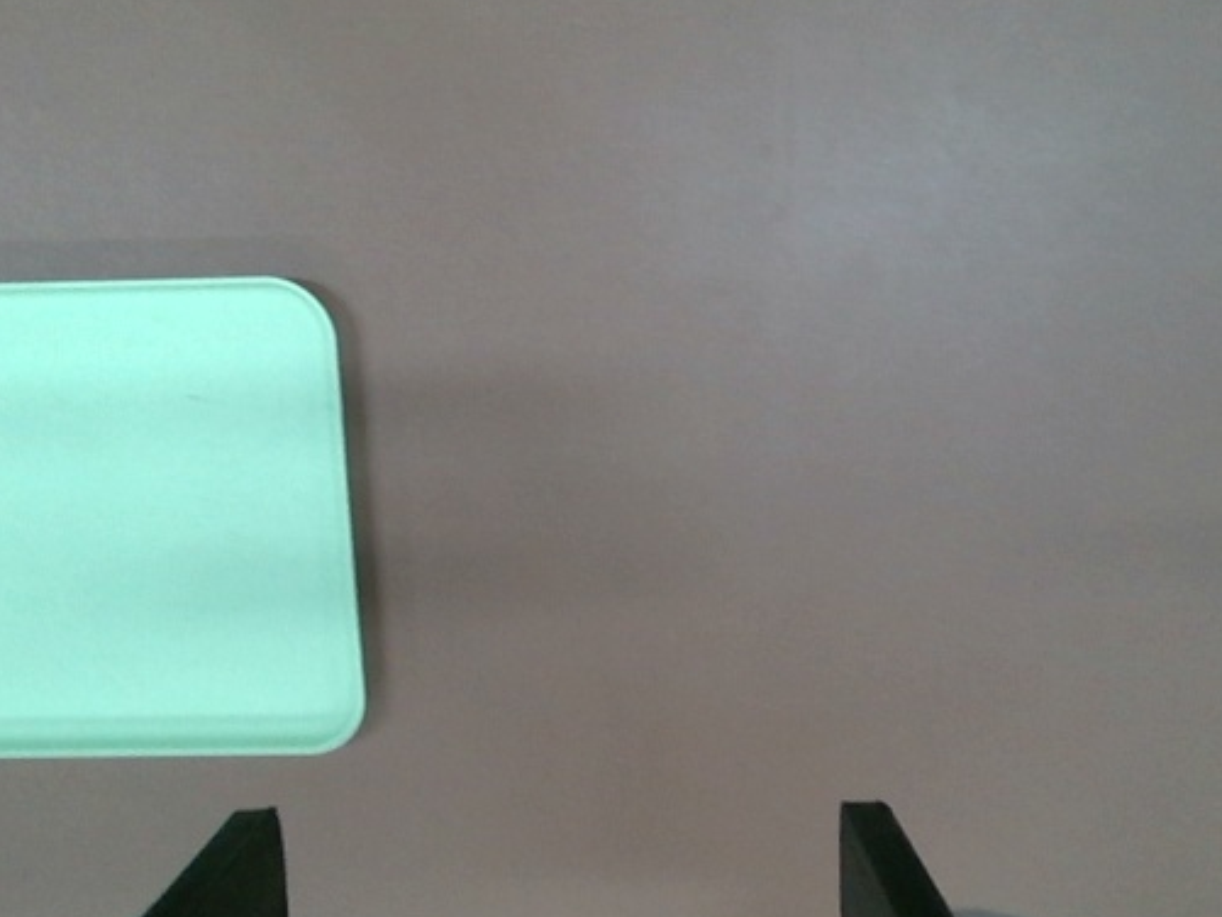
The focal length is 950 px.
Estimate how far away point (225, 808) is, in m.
0.558
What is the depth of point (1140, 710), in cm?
53.6
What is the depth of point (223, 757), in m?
0.551
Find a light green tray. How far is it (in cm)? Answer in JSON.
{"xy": [96, 542], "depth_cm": 51.9}
